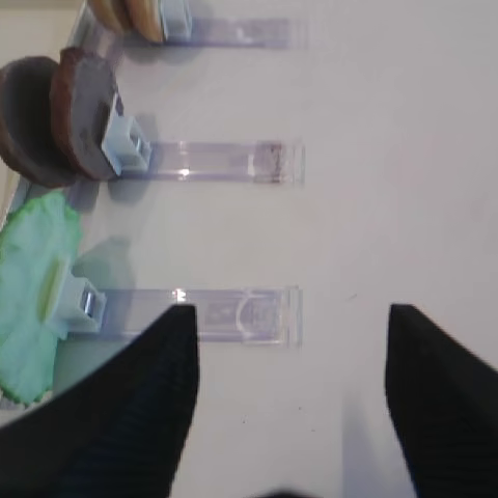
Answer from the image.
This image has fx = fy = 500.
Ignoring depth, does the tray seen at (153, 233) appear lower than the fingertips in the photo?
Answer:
No.
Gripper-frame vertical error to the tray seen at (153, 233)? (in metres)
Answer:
It's 0.066m down.
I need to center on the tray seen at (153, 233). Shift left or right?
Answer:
Left, judging by the image.
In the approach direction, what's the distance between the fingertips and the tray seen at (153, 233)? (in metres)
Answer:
The tray seen at (153, 233) is 0.232m ahead.
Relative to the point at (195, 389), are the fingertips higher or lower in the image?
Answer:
The fingertips are higher in the image.
